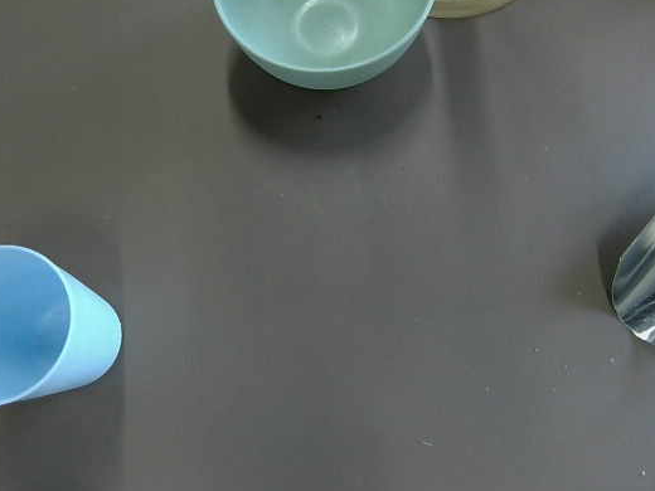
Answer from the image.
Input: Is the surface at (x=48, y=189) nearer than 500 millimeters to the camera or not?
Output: yes
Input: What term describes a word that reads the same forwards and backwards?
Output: A palindrome.
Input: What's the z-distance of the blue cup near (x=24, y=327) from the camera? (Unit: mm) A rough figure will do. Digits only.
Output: 351
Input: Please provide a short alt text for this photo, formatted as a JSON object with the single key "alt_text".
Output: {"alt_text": "A light blue cup, a pale green bowl and a shiny silver object on a dark grey surface."}
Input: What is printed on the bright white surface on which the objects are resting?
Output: The surface is not bright white but dark grey, and no printing is visible on it.
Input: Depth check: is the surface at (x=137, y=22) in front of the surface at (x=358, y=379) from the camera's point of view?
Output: no
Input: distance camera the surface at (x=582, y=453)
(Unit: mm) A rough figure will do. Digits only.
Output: 321
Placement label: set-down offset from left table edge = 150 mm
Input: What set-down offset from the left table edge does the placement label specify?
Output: The label specifies a set-down offset of 150 mm from the left table edge.
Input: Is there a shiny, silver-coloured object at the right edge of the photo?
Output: Yes, a shiny, silver-coloured object is partly visible at the right edge.
